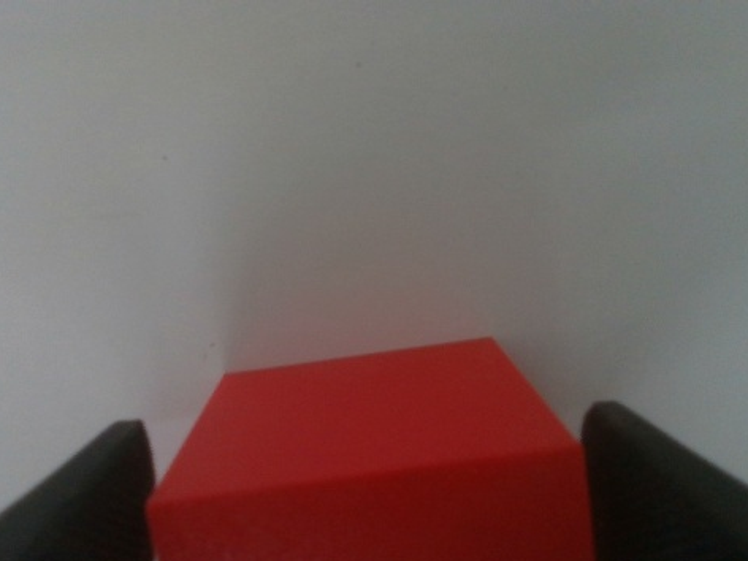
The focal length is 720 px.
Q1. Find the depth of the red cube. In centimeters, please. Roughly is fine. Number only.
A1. 10

